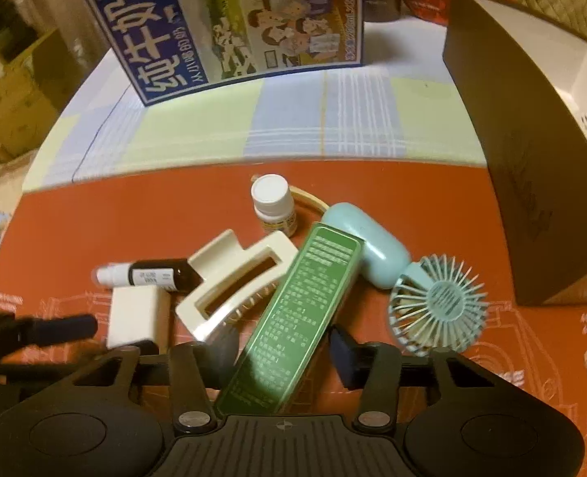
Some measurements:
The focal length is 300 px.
Question: Find the distance between the spot at (254,312) and the camera. No need to be exact.
Answer: The spot at (254,312) is at a depth of 8 inches.

Question: Looking at this photo, what's the depth of the spot at (534,244)? No need to be exact.
Answer: The spot at (534,244) is at a depth of 6 inches.

Question: Work out how far the spot at (387,176) is from the camera's viewpoint. No need to be exact.
Answer: The spot at (387,176) sits 10 inches from the camera.

Question: Camera distance of the spot at (228,287)? No need to be exact.
Answer: From where the picture was taken, the spot at (228,287) is about 8 inches away.

Question: How far into the scene is the spot at (331,267), counting from the camera? No need to be exact.
Answer: In this image, the depth of the spot at (331,267) is roughly 6 inches.

Question: Report the depth value at the spot at (161,312). No need to be exact.
Answer: The estimated depth of the spot at (161,312) from the camera is 7 inches.

